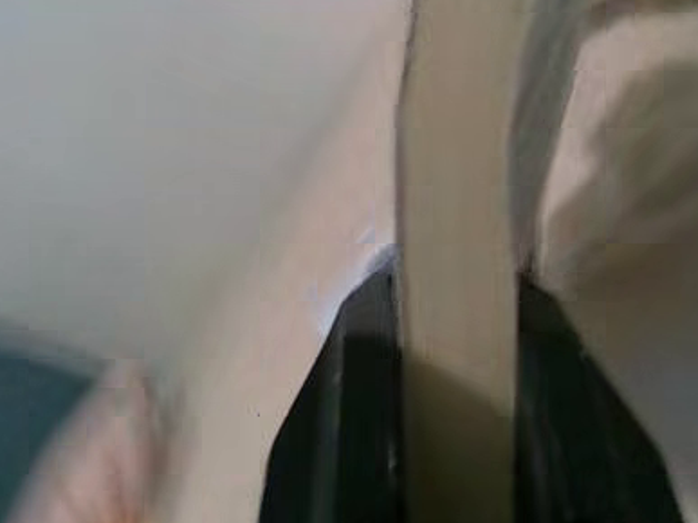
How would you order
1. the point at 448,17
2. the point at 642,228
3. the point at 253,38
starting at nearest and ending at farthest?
the point at 448,17 → the point at 642,228 → the point at 253,38

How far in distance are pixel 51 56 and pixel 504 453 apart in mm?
881

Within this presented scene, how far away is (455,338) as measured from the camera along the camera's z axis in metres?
0.068

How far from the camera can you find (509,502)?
7.1cm

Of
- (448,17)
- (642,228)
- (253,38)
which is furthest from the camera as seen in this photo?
(253,38)

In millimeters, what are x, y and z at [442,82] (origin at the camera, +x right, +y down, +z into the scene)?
(9, -16, 65)

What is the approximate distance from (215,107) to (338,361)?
2.703 ft

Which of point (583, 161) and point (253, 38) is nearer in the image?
point (583, 161)

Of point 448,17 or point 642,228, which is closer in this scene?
point 448,17

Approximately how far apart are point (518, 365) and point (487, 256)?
0.037 feet

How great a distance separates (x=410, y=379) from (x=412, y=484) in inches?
0.41

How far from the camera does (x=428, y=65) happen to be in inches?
2.56

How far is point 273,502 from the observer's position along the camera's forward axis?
6.4cm

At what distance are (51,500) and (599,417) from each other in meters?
0.915

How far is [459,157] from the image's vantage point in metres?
0.066

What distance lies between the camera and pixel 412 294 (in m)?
0.068

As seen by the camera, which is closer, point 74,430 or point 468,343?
point 468,343

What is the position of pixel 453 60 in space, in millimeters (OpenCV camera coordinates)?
(10, -18, 65)

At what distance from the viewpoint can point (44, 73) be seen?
2.760ft

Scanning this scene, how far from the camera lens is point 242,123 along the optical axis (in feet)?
2.828

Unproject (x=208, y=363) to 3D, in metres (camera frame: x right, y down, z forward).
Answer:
(-0.171, 0.123, 0.905)

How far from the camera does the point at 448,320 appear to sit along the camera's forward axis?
68mm
